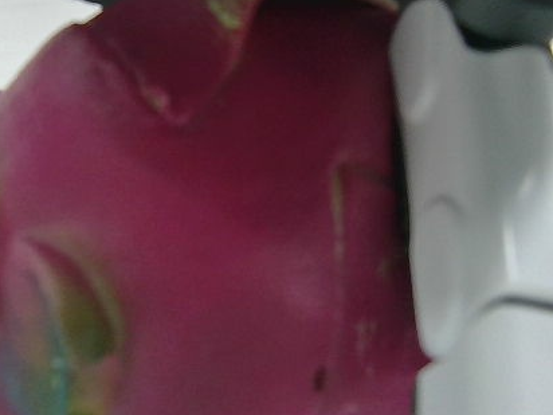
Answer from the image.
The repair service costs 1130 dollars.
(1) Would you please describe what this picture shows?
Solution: It is a slightly blurry close-up of a deep pink dragon fruit with a smooth whitish-grey part, likely a gripper finger, along the right side.
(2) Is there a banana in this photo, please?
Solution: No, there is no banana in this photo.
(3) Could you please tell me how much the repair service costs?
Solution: 1130 dollars
(4) Can you measure the point at column 418, row 364 to the point at column 79, row 194 in centimeters?
Solution: Roughly 5.0 cm.
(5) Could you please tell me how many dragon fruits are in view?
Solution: There is one dragon fruit in view.
